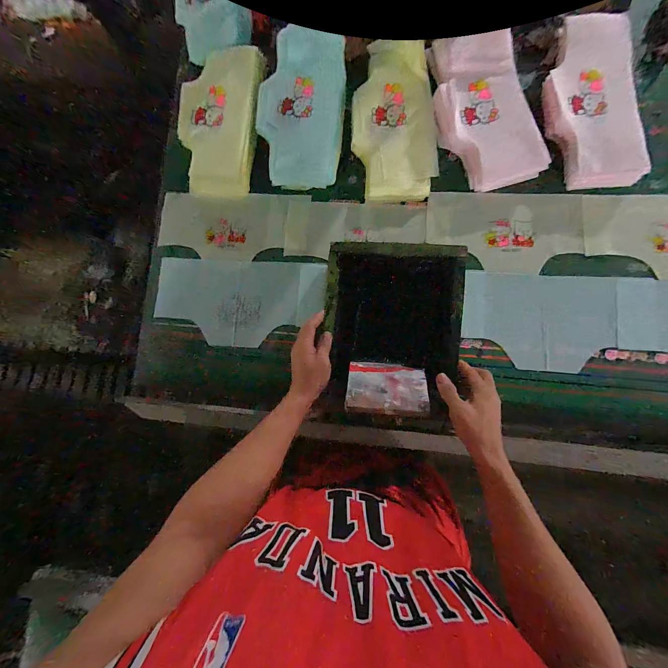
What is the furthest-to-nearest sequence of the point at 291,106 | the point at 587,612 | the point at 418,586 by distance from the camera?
the point at 291,106 > the point at 587,612 > the point at 418,586

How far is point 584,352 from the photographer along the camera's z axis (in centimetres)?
50.4

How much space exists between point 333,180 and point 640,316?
57.9 cm

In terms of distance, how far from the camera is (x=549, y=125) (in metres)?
0.54

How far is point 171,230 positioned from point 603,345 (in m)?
0.82

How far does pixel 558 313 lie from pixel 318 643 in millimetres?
564

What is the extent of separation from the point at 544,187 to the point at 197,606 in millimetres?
735

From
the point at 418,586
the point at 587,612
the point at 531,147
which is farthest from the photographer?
the point at 531,147

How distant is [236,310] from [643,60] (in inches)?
35.19

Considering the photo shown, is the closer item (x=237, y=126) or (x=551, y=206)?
(x=551, y=206)

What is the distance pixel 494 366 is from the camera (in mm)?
517

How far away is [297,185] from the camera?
593 millimetres

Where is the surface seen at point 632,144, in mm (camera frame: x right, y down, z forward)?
(497, -316, 504)

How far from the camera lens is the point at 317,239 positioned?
22.77 inches

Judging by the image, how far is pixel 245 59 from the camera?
0.60m

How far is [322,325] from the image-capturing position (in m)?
0.52

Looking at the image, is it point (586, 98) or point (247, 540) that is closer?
point (247, 540)

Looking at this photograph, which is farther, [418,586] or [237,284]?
[237,284]

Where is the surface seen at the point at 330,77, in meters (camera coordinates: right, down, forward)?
(-0.007, -0.484, 0.572)

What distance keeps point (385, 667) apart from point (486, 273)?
528 millimetres

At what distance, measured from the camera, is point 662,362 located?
0.49 metres

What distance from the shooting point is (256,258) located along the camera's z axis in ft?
1.94

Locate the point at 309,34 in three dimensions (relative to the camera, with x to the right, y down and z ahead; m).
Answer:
(-0.046, -0.569, 0.575)
